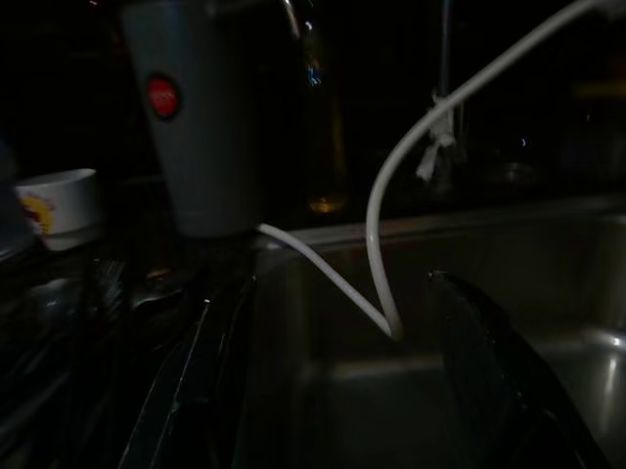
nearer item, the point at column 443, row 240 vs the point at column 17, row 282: the point at column 17, row 282
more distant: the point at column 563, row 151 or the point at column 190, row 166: the point at column 563, row 151
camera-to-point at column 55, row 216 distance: 43 centimeters
